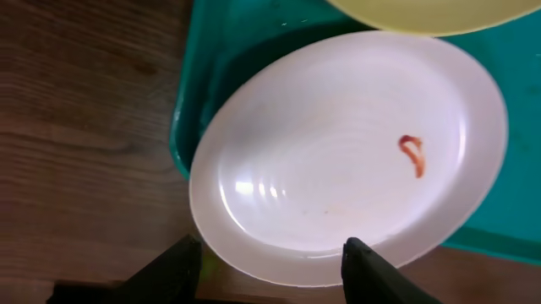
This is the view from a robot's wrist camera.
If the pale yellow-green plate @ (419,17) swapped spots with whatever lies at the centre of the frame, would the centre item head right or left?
right
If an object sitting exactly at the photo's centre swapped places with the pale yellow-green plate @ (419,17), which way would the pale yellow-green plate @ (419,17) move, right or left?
left
